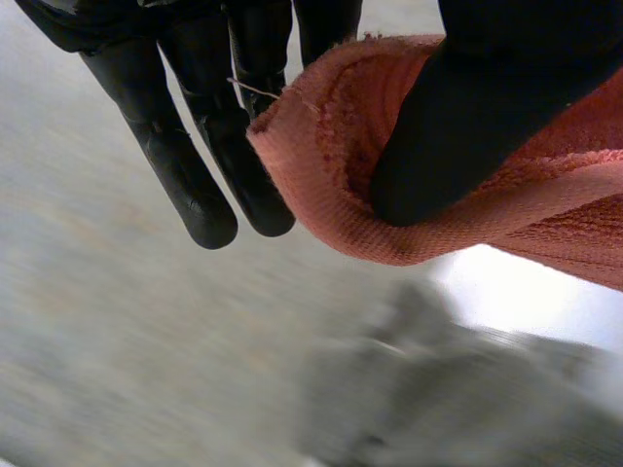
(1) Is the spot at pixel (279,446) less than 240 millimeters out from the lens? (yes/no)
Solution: no
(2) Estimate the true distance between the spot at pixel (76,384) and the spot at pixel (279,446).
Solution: 282 millimeters
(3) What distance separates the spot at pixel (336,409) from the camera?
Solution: 385 millimeters
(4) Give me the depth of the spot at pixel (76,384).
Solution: 482 millimeters
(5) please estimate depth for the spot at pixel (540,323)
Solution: 369 millimeters
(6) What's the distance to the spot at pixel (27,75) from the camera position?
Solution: 483 millimeters
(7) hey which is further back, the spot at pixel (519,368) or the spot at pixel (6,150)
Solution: the spot at pixel (6,150)
